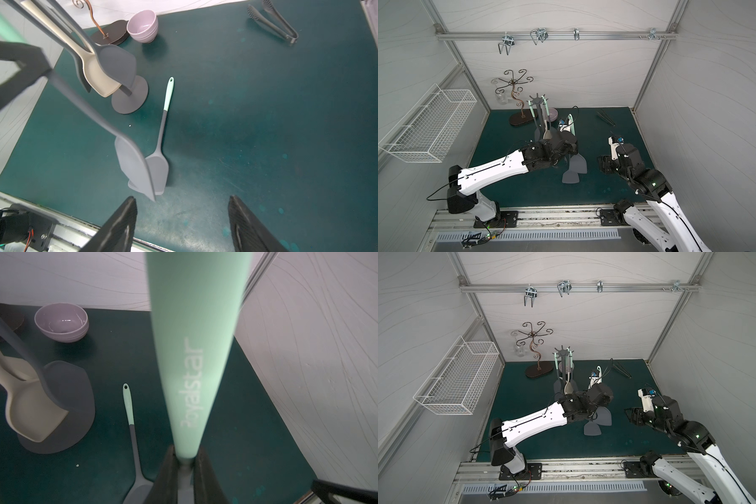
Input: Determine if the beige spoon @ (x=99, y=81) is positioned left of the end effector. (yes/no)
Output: yes
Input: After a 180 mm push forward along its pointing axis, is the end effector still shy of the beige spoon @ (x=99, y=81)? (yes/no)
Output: yes
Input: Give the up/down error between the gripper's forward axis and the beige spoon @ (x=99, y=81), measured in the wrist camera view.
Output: up: 17 mm
